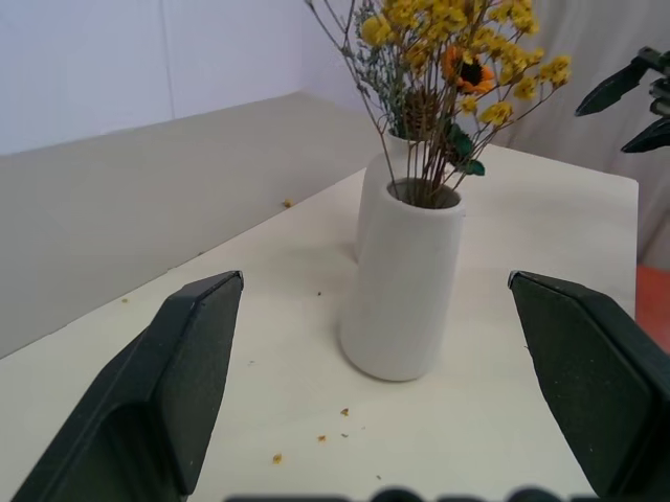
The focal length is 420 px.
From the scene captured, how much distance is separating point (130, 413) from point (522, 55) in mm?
248

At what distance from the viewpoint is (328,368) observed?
1.043ft

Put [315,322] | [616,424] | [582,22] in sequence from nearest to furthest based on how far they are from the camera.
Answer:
[616,424] < [315,322] < [582,22]

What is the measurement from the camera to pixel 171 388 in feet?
0.209

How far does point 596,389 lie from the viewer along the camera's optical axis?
0.071 meters

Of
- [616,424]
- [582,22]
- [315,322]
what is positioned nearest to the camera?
[616,424]

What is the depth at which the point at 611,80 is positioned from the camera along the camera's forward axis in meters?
0.411

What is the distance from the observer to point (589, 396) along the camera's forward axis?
0.073m

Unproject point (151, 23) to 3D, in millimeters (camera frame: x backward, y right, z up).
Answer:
(-660, -298, 374)

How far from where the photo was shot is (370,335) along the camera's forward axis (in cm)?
29.1

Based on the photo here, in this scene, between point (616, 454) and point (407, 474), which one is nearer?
point (616, 454)

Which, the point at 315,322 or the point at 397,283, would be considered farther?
the point at 315,322

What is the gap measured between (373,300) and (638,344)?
21.5 cm

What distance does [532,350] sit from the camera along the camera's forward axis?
0.094 metres

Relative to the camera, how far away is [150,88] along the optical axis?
0.703 m

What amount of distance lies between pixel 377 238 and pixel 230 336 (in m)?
0.179

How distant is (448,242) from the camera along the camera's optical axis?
10.24 inches

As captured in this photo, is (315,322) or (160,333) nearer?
(160,333)

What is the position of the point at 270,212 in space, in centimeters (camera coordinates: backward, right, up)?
(-51.0, -8.0, 5.0)

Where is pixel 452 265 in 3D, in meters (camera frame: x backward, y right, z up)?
(-0.277, 0.079, -0.008)

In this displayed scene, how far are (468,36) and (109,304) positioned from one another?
344 mm

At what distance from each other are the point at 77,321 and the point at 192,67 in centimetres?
57.9

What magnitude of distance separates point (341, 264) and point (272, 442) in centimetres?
20.8
